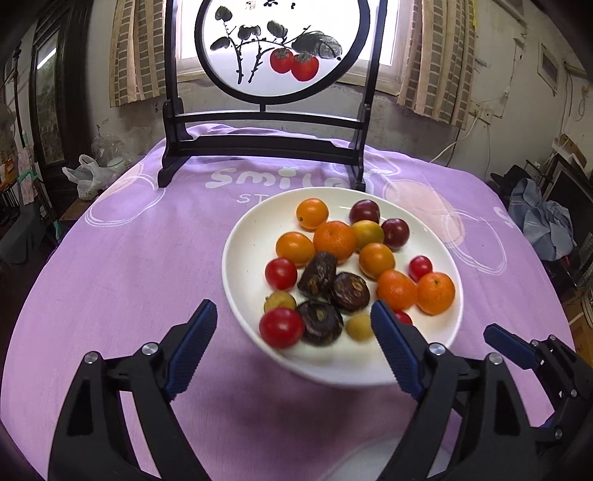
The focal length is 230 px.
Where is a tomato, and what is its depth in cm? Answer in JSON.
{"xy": [281, 324], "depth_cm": 14.8}
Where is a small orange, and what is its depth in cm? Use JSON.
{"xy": [435, 286], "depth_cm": 18.7}
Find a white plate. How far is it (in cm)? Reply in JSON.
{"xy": [347, 363], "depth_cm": 16.3}
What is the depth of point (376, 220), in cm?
26.7
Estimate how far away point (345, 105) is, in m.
0.83
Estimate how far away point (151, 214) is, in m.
0.28
